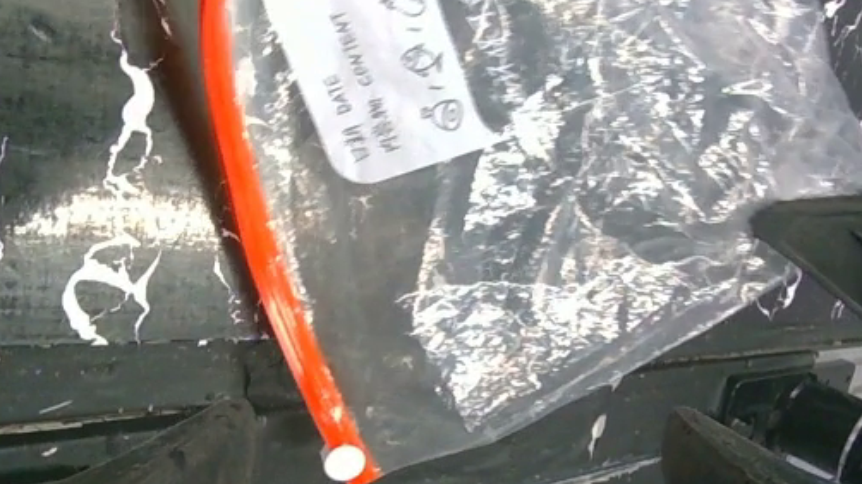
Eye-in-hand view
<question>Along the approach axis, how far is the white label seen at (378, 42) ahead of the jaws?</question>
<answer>Roughly 5.5 inches.</answer>
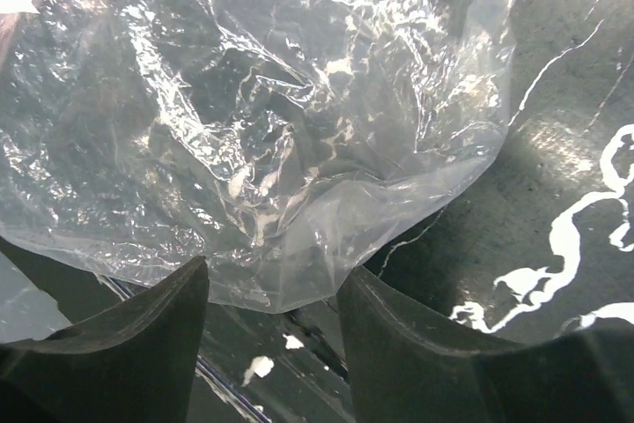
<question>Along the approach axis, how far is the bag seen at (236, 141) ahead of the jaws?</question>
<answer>Roughly 3.6 inches.</answer>
